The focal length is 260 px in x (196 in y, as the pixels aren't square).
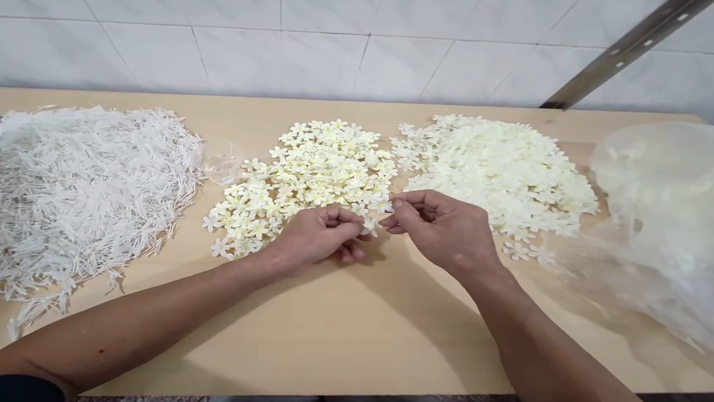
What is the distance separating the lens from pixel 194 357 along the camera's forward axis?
0.834ft

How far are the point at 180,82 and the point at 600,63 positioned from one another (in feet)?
2.722

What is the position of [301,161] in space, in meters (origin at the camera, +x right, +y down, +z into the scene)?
(-0.088, -0.083, 0.397)

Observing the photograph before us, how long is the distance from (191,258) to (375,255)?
0.795 ft

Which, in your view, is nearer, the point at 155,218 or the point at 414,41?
the point at 155,218

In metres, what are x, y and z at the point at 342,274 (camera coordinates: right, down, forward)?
(-0.022, 0.125, 0.348)

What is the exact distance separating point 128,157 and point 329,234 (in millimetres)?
327

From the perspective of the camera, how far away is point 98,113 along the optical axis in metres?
0.358

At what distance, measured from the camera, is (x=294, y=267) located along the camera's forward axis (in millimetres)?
274

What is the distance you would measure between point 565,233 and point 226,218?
498 mm

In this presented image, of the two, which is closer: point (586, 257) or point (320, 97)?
point (586, 257)

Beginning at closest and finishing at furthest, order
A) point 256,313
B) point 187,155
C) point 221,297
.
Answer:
point 221,297, point 256,313, point 187,155

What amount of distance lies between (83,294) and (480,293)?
439 mm

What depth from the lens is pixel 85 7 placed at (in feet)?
0.989

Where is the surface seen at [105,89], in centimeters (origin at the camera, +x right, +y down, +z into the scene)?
(-53.7, -32.0, 44.5)

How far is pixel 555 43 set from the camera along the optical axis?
52.6 centimetres

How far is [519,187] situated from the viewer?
469 mm

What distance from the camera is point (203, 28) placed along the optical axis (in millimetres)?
374

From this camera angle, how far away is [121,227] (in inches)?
11.17

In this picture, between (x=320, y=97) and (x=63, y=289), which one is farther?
(x=320, y=97)

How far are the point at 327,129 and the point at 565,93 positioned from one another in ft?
1.789

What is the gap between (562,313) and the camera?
0.409 m

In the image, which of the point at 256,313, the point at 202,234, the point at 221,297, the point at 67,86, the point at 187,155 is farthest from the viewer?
the point at 67,86
